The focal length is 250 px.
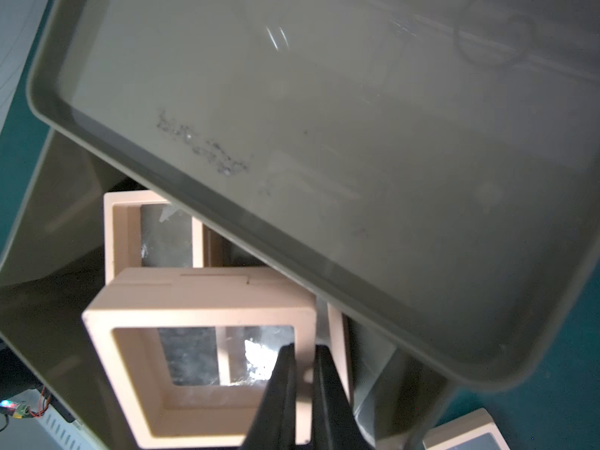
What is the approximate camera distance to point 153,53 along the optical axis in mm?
98

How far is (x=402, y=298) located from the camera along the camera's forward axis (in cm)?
7.9

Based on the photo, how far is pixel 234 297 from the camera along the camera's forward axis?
0.085 m

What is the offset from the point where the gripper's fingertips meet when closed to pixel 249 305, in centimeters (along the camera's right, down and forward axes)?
(-2.0, -2.5, -1.4)

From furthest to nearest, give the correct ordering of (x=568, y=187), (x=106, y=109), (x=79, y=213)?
1. (x=79, y=213)
2. (x=106, y=109)
3. (x=568, y=187)

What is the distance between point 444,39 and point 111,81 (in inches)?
4.91

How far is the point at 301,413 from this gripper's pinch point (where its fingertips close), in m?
0.016

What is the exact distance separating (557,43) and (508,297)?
0.069 metres

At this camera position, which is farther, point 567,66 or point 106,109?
point 106,109

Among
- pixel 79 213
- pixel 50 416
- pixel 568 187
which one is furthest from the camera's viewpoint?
pixel 50 416

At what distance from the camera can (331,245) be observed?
84mm

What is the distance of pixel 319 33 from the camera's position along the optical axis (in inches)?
3.42

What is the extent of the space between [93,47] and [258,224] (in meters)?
0.101

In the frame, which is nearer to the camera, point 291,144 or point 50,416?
point 291,144

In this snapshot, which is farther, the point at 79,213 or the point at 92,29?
the point at 79,213

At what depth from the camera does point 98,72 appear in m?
0.102

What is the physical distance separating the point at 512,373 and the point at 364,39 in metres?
0.101

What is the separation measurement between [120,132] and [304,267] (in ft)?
0.294

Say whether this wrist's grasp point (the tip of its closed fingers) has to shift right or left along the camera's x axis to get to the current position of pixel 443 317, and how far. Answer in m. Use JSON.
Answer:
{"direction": "right", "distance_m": 0.039}

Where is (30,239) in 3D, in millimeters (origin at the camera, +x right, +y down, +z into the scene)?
(-140, 7, 129)

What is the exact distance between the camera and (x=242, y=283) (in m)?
0.092

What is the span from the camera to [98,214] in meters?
0.152

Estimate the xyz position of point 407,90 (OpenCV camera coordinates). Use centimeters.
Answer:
(3.4, -4.0, 8.1)

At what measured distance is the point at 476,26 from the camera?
7.7 cm

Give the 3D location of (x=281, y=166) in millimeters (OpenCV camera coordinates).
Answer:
(-7, -19, 88)

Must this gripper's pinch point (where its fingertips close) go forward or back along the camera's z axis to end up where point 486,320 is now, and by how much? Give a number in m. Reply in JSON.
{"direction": "back", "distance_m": 0.022}

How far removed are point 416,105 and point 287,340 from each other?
0.286 feet
